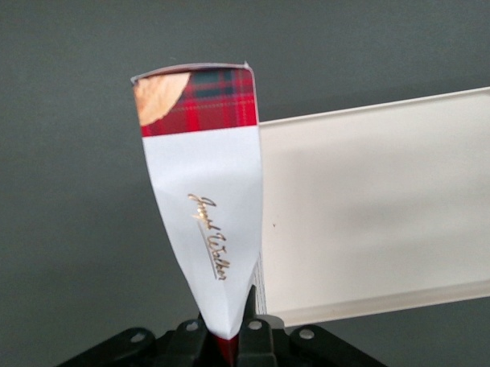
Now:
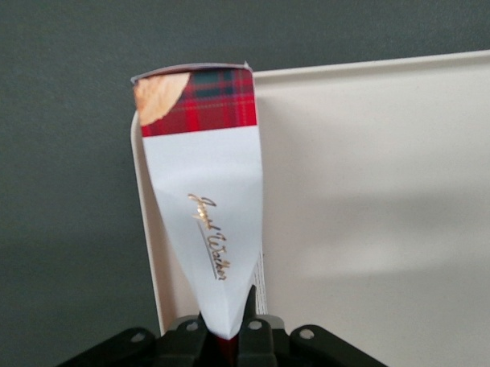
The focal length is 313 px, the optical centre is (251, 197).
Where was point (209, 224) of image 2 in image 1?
moved
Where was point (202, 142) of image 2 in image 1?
moved
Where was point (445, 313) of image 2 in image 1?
[377, 239]
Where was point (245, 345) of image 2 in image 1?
on the gripper
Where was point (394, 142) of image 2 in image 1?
[341, 147]
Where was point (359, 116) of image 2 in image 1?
[322, 134]
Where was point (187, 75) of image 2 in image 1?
moved
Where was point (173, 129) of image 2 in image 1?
moved
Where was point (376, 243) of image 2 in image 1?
[336, 202]
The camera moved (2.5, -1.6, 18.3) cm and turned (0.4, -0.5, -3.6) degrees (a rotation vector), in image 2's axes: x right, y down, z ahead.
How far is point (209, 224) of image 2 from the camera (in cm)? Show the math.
Same point in image 1: it moved, so can't triangulate
Estimated depth ≈ 11.7 cm
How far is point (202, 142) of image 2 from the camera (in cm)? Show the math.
Same point in image 1: it moved, so can't triangulate
Estimated depth ≈ 11.4 cm
